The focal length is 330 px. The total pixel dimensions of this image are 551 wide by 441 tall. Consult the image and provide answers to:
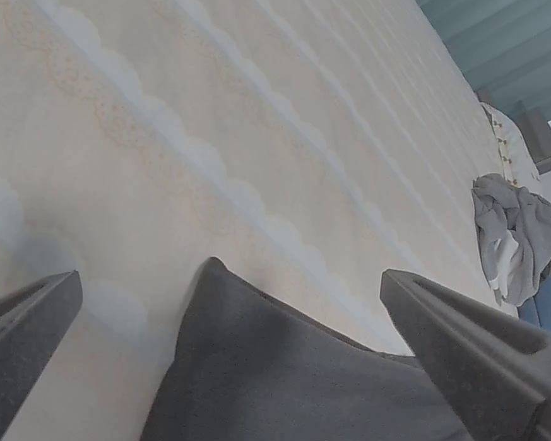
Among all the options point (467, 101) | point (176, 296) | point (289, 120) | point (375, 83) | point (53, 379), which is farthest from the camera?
point (467, 101)

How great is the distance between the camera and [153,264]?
4.97 inches

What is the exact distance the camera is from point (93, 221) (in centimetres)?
11.1

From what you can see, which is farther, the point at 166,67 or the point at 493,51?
the point at 493,51

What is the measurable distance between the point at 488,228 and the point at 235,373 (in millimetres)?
510

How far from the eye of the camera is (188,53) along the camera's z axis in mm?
155

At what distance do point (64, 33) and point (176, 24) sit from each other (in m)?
0.066

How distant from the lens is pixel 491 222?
0.504m

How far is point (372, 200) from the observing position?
0.264 metres

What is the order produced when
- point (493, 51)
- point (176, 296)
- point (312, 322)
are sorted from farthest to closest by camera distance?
point (493, 51), point (312, 322), point (176, 296)

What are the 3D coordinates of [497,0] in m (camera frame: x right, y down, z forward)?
(1.011, -0.857, 1.073)

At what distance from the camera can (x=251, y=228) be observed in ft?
0.545

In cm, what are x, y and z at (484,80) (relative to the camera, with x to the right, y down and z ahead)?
(107.1, -62.1, 140.9)

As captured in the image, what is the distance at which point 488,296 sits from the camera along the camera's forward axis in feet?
1.603

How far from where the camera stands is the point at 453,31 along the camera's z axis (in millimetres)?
1250

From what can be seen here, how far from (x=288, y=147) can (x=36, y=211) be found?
14.4 cm

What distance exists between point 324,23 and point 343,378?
0.974 ft

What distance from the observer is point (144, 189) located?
128 mm

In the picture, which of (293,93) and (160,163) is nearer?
(160,163)

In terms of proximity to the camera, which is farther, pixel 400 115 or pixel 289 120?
pixel 400 115

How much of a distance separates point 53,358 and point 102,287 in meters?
0.030

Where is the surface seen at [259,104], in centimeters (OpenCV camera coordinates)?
(-0.9, -6.9, 18.8)

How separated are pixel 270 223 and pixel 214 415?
0.310ft
